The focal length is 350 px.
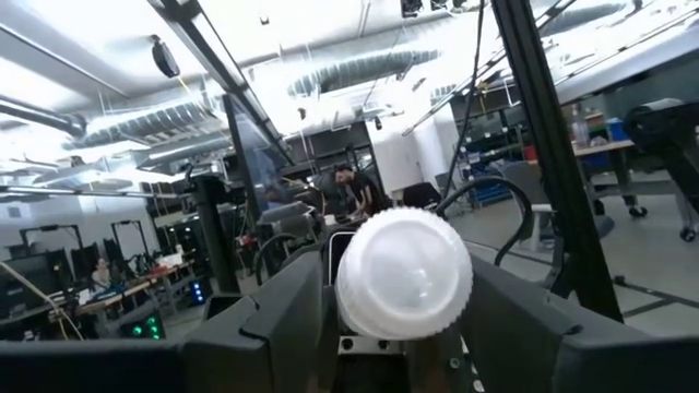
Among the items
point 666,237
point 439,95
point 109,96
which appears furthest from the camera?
point 439,95

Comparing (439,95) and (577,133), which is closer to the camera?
(577,133)

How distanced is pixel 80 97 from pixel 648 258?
18.705 feet

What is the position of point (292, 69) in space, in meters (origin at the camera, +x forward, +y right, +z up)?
(4.108, -0.703, 1.521)

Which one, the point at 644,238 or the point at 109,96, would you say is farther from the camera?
the point at 109,96

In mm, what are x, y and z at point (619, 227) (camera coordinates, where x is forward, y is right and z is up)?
(3867, 2954, -306)

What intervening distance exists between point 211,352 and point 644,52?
5608mm

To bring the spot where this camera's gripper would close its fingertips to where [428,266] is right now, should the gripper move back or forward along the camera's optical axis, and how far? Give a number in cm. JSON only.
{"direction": "back", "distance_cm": 2.6}

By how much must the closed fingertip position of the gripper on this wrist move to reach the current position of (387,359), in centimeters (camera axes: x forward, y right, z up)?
(8.0, 0.9, -6.7)

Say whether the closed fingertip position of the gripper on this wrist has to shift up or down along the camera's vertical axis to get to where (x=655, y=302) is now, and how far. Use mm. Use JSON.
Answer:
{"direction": "down", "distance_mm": 654}

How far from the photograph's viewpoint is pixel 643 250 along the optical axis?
3.104 metres

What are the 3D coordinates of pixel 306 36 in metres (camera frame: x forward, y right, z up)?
(3.826, -0.502, 1.775)

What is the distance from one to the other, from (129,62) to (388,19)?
2.736 meters

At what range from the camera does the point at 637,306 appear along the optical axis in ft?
7.586

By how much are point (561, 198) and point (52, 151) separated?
5590 mm

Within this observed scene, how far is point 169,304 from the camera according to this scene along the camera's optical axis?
5281mm

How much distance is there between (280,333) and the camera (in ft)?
0.210

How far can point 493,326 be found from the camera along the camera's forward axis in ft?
0.259

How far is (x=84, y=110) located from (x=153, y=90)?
0.820 metres

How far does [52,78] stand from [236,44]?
5.737 feet

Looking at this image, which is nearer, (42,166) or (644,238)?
(644,238)

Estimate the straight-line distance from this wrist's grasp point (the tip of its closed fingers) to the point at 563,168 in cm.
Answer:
43.4

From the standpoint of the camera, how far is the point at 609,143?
3634 millimetres

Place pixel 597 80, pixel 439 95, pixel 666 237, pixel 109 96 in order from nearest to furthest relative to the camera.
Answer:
pixel 666 237
pixel 109 96
pixel 597 80
pixel 439 95

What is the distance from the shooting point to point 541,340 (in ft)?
0.205

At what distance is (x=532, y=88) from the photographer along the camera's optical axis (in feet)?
1.508

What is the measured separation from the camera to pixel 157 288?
501.9 centimetres
